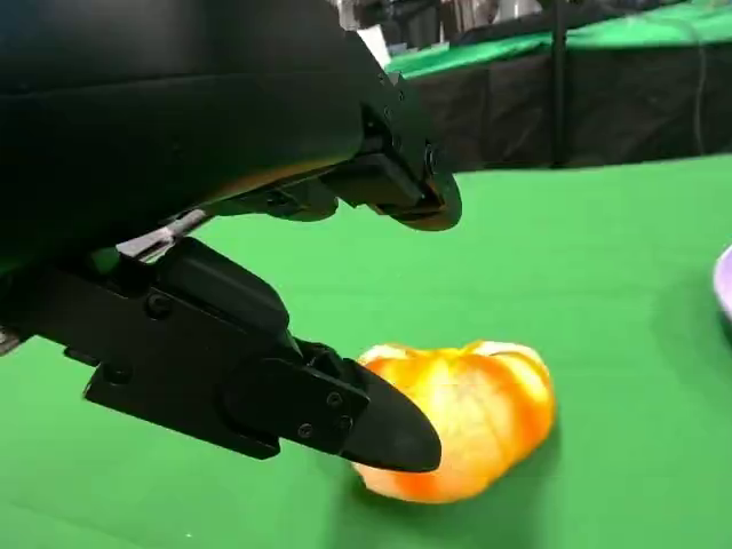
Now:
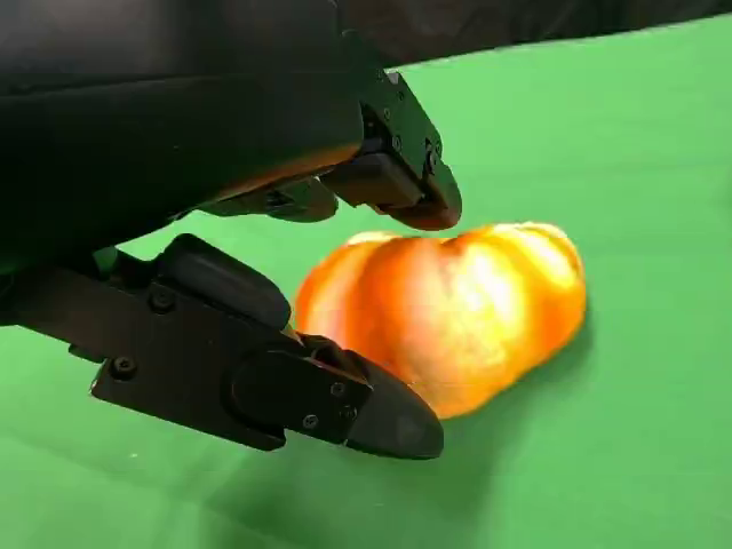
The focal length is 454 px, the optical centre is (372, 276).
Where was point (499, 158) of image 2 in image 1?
[480, 280]
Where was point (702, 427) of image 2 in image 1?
[643, 513]
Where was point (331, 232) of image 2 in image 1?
[342, 340]
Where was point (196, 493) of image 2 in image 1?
out of view
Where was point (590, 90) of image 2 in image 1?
[551, 223]
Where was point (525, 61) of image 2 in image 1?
[496, 189]
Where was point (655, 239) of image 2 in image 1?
[605, 360]
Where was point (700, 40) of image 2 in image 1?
[632, 187]
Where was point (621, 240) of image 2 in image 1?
[580, 360]
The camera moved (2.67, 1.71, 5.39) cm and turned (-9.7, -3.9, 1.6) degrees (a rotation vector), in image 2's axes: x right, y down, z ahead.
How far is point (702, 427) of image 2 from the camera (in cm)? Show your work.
In image 1: (643, 513)
Lens distortion: small
With the camera's turn undone = (643, 513) rotated by (9.7, 3.9, -1.6) degrees = (671, 422)
Parallax in x = 671 − 702 = -31 px
Pixels from centre = 671 − 372 = 299 px
Depth = (focal length × move right − pixels from centre × move ahead) / parallax = (454 × 2.67 − 299 × 5.39) / (-31) = (1212.18 − 1611.61) / (-31) = -399.43 / (-31) = 12.9 cm
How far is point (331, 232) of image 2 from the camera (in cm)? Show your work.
In image 1: (342, 340)
Lens distortion: small
With the camera's turn undone = (342, 340) rotated by (9.7, 3.9, -1.6) degrees = (374, 263)
Parallax in x = 374 − 331 = 43 px
Pixels from centre = 374 − 372 = 2 px
Depth = (focal length × move right − pixels from centre × move ahead) / parallax = (454 × 2.67 − 2 × 5.39) / 43 = (1212.18 − 10.78) / 43 = 1201.4 / 43 = 27.9 cm
